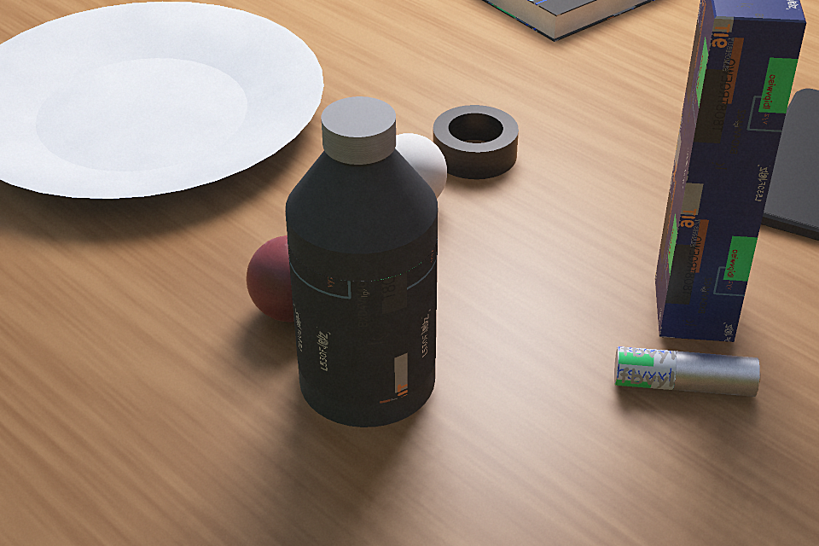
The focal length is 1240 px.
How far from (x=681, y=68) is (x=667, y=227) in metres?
0.237

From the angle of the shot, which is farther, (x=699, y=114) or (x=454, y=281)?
(x=454, y=281)

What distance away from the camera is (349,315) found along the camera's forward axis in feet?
1.709

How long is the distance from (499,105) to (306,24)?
165mm

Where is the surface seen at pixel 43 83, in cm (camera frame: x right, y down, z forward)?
(-23.2, -12.0, 78.2)

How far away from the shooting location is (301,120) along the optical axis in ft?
2.382

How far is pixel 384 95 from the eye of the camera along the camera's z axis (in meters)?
0.783

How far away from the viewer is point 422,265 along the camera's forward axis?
52.0 centimetres

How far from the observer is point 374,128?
48.9cm

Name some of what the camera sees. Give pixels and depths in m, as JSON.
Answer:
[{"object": "bottle", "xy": [363, 271], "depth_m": 0.505}, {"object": "battery", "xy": [687, 371], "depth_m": 0.570}]

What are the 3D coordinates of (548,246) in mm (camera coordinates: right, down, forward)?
(75, -14, 665)

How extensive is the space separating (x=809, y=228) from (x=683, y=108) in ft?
0.454

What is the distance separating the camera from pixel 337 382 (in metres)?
0.549

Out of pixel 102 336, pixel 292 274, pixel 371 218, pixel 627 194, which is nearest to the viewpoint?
pixel 371 218

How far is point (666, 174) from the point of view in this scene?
717 millimetres

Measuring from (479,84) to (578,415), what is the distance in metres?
0.294

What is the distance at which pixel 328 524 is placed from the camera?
52.2 cm

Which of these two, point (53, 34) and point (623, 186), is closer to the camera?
point (623, 186)
